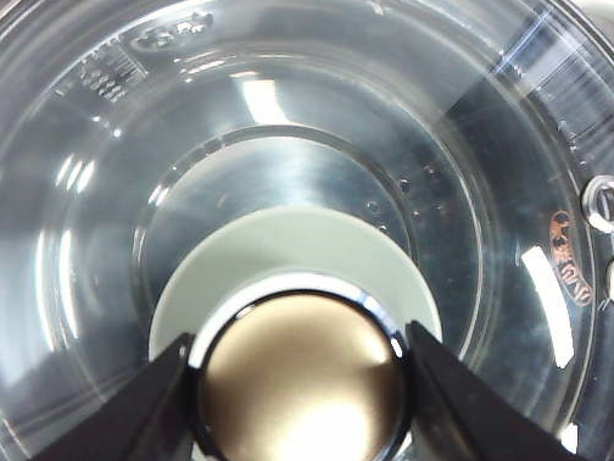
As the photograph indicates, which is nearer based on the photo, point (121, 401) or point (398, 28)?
point (121, 401)

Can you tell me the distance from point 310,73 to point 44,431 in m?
0.170

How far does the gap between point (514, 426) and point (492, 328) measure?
176mm

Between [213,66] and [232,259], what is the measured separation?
0.123 meters

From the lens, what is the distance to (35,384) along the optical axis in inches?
8.00

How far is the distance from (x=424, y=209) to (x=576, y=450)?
11.3cm

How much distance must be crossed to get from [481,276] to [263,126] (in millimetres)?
119

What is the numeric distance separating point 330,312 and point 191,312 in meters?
0.038

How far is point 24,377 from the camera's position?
0.652 feet

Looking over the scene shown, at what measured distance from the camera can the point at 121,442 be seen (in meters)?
0.071

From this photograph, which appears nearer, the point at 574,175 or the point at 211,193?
the point at 574,175

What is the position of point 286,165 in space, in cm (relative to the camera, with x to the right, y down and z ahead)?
(-0.9, -3.1, 26.0)

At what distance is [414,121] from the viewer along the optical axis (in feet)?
0.802

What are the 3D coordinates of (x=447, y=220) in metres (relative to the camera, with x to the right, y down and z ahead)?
(0.065, -0.005, 0.253)

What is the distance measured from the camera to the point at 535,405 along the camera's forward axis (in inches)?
8.17

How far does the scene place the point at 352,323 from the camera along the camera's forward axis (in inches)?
3.69

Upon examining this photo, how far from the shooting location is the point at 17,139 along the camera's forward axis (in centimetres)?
17.7

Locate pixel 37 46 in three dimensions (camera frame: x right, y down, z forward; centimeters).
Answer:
(-7.9, -5.4, 16.1)

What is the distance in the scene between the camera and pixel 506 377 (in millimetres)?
227

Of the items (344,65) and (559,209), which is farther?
(344,65)

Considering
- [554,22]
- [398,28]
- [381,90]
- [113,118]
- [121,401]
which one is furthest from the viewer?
[381,90]

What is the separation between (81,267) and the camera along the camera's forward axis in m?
0.235

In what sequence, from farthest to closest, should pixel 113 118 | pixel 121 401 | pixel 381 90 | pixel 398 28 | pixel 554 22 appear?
pixel 381 90
pixel 113 118
pixel 398 28
pixel 554 22
pixel 121 401
